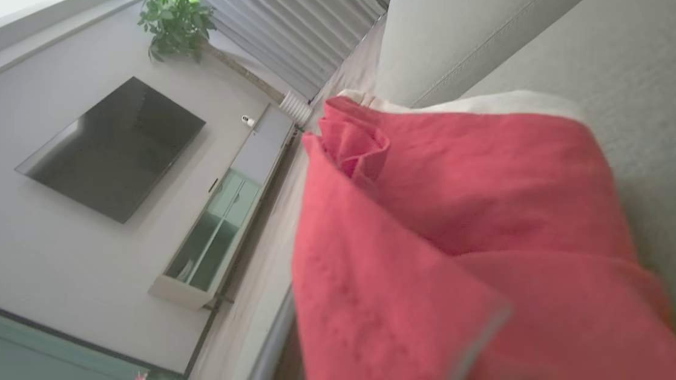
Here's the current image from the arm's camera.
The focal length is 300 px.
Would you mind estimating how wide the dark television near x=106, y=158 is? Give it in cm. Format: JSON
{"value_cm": 74.3}
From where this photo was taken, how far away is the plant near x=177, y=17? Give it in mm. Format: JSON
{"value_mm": 2868}
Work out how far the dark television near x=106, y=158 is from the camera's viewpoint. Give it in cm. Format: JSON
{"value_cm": 217.3}
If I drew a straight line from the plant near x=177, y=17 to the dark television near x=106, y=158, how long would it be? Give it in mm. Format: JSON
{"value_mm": 1605}
